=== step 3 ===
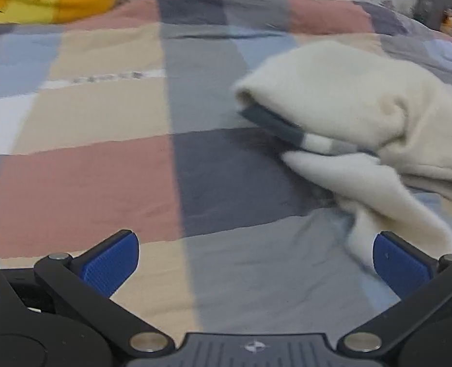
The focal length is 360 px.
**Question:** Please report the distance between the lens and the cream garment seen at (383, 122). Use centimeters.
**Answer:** Roughly 40.3 centimeters from the viewpoint.

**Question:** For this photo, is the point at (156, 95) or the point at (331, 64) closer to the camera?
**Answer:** The nearer one is the point at (331, 64).

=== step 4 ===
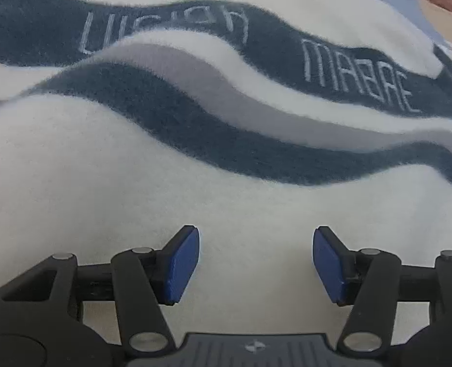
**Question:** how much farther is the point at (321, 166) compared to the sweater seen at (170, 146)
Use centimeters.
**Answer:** Roughly 4.7 centimeters.

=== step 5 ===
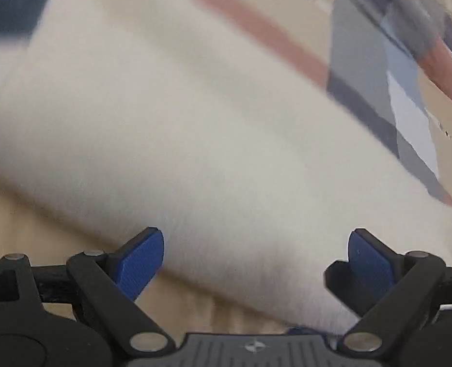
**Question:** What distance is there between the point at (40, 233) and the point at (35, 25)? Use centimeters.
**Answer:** I'd say 16.7 centimeters.

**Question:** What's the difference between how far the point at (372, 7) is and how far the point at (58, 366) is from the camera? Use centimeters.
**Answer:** 71.7 centimeters, approximately.

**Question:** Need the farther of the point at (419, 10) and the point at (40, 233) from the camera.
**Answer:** The point at (419, 10) is farther.

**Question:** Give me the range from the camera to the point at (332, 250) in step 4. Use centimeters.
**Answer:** Somewhere near 11.6 centimeters.

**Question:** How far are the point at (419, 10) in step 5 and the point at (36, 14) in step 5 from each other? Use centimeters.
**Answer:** Just about 93.4 centimeters.

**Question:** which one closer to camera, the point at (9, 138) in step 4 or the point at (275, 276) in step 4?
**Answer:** The point at (9, 138) in step 4 is the nearer one.

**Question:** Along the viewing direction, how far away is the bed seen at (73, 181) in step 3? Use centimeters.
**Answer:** I'd say 39.6 centimeters.

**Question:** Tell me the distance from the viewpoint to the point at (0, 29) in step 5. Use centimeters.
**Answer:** The camera is 21.9 centimeters from the point at (0, 29) in step 5.

